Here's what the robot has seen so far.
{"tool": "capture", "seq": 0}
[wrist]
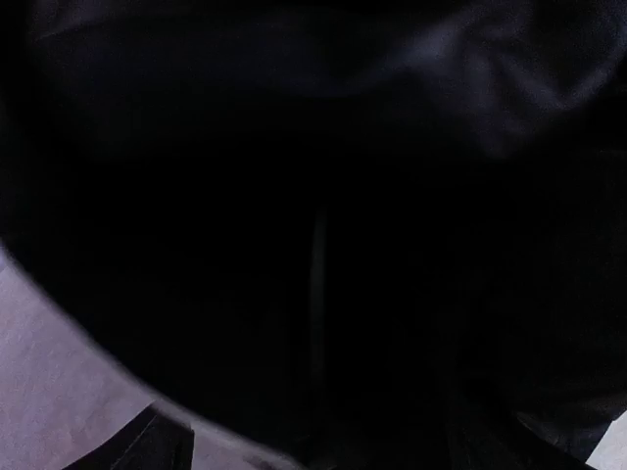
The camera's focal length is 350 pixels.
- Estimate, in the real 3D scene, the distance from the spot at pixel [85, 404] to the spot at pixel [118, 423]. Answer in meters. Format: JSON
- {"answer_m": 0.034}
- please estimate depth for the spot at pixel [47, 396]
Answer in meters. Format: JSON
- {"answer_m": 0.200}
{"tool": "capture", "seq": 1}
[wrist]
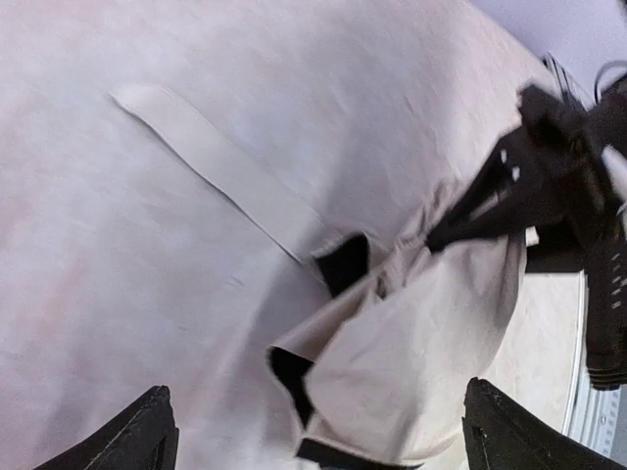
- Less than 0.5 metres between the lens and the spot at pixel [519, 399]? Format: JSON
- {"answer": true}
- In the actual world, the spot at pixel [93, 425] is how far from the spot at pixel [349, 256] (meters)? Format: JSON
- {"answer_m": 0.165}
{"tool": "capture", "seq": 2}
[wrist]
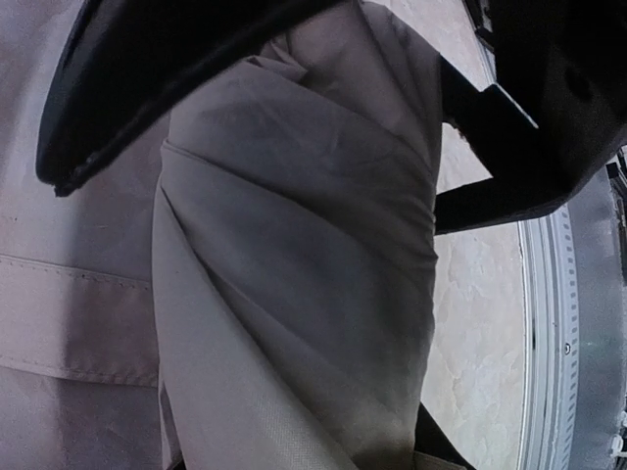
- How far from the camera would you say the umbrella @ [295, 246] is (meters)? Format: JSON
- {"answer_m": 0.057}
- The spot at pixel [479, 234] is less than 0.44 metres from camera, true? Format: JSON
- {"answer": true}
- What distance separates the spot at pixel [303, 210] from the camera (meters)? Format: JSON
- {"answer_m": 0.061}
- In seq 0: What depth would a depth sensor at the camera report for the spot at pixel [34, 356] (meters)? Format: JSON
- {"answer_m": 0.224}
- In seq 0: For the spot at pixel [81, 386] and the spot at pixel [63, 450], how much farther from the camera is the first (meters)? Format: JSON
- {"answer_m": 0.045}
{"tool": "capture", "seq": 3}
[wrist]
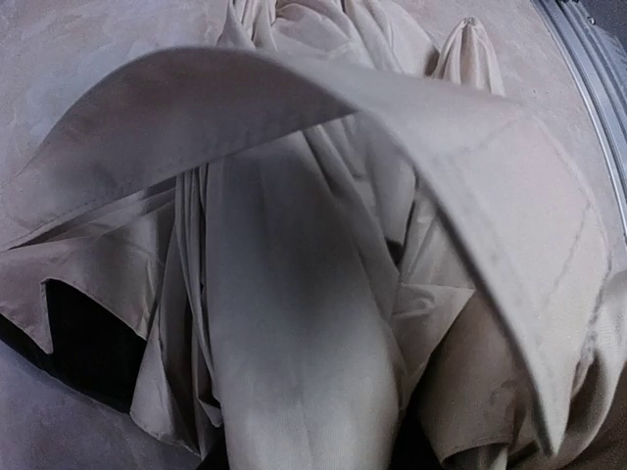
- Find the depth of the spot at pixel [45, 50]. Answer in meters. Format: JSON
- {"answer_m": 0.123}
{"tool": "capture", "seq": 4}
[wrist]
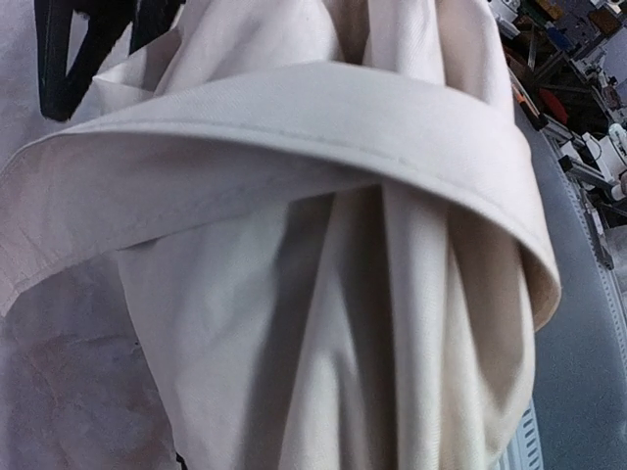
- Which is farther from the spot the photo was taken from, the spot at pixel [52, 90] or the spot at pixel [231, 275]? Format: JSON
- {"answer": "spot at pixel [52, 90]"}
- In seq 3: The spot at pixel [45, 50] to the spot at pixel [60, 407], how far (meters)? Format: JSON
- {"answer_m": 0.169}
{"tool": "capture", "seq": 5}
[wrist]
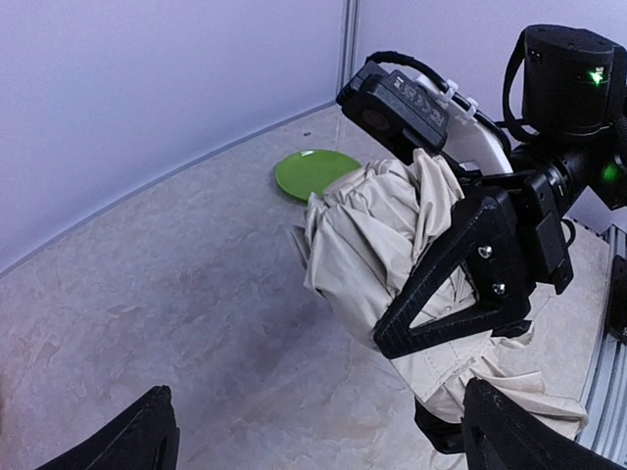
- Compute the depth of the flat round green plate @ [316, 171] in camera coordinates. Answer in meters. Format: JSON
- {"answer_m": 0.584}
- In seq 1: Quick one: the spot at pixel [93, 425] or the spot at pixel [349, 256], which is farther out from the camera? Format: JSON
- {"answer": "spot at pixel [349, 256]"}
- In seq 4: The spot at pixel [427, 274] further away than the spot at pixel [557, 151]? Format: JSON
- {"answer": false}
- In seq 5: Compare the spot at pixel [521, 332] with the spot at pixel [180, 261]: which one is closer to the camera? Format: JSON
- {"answer": "spot at pixel [521, 332]"}
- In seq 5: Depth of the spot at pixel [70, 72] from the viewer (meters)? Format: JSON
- {"answer_m": 0.380}
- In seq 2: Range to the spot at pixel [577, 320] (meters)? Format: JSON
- {"answer_m": 0.266}
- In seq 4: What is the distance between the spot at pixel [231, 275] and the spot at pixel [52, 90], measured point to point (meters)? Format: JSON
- {"answer_m": 0.116}
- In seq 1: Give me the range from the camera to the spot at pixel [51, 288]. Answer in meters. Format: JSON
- {"answer_m": 0.136}
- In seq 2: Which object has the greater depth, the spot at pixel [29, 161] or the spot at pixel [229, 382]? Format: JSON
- {"answer": "spot at pixel [29, 161]"}
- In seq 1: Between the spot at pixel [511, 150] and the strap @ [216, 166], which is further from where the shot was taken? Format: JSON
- {"answer": "strap @ [216, 166]"}
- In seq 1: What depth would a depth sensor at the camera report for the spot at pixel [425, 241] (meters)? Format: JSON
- {"answer_m": 0.202}
